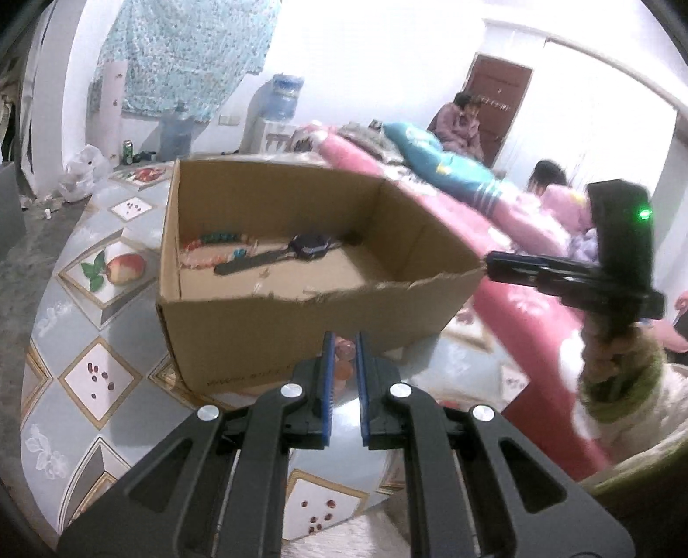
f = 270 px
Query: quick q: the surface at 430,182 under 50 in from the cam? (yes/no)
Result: Yes.
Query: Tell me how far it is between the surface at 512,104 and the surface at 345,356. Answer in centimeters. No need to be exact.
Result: 331 cm.
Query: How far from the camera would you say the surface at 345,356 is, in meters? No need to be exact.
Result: 0.12 m.
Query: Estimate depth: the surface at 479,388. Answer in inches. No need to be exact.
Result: 11 in.
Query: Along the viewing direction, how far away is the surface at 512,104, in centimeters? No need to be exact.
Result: 205 cm.
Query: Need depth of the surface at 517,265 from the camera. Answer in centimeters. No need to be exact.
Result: 18 cm.
